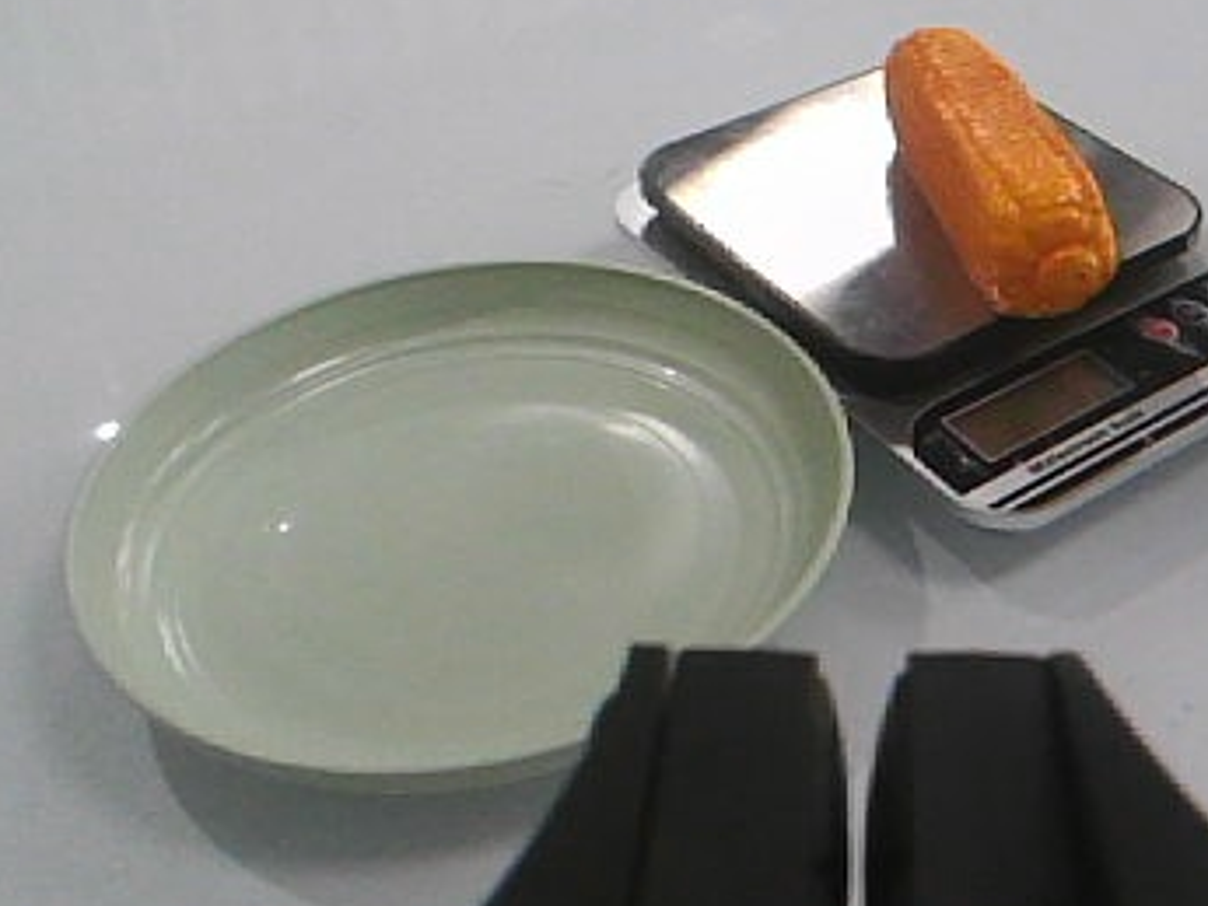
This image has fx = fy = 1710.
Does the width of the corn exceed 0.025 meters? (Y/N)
Y

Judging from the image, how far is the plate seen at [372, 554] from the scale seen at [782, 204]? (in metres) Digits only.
0.165

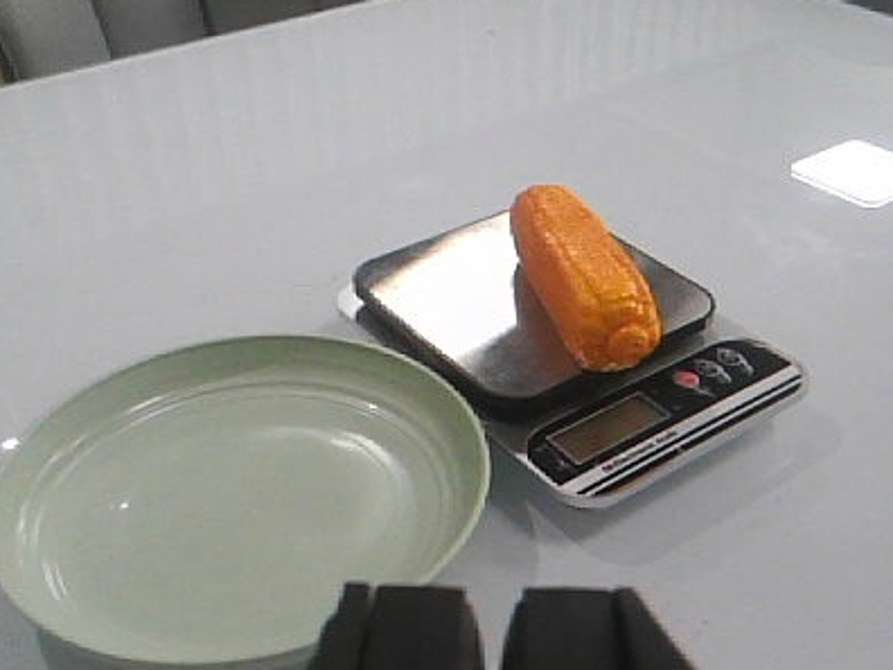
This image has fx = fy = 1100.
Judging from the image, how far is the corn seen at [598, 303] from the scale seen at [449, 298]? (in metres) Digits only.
0.096

